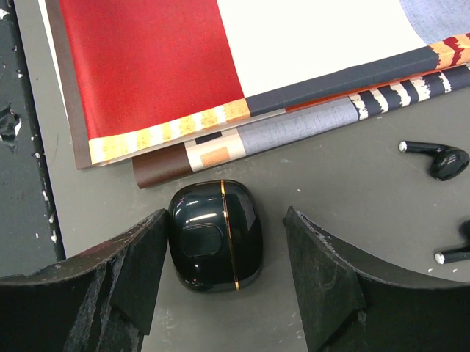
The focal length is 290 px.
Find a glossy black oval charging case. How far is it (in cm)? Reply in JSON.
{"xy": [216, 238], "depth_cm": 13.0}
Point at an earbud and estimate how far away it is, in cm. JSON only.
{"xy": [451, 160], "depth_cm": 14.2}
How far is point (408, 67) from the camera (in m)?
0.143
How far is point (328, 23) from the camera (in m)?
0.157
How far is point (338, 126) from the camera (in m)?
0.152
